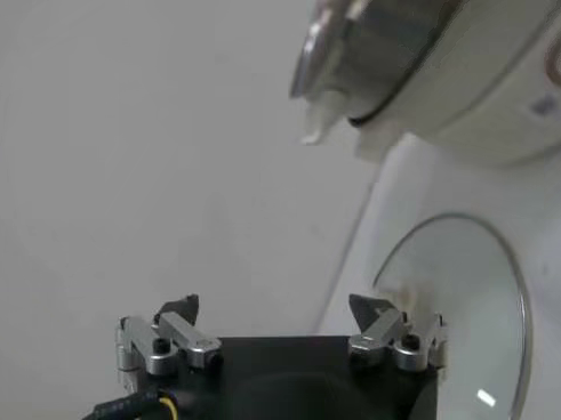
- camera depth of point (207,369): 15.6 cm.
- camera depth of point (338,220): 71.1 cm.
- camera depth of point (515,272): 32.0 cm.
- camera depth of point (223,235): 69.5 cm.
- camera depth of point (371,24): 25.7 cm.
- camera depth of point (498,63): 26.9 cm.
